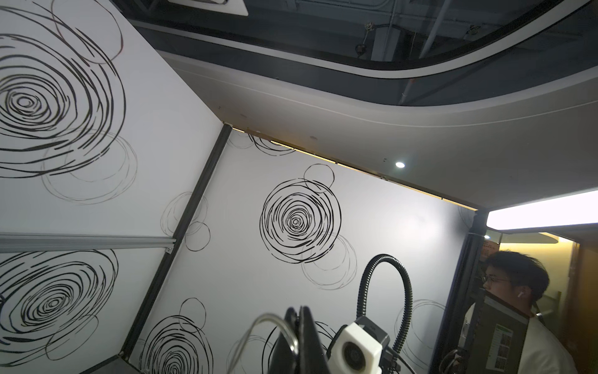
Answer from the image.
(1) Depth estimate for the spot at pixel (101, 40), please.
Solution: 47.3 cm
(2) How far is the spot at pixel (332, 357) from where the picture was taken?
Solution: 18.9 cm
(3) Looking at this photo, what's the depth of the spot at pixel (145, 167)?
Solution: 66.8 cm
(4) How far back from the lens is the spot at pixel (307, 189)?
Solution: 83.7 cm
(5) dist the spot at pixel (454, 338) to the spot at pixel (145, 167)?
Solution: 107.3 cm
(6) Quick one: depth of the spot at pixel (454, 338)?
Solution: 62.6 cm
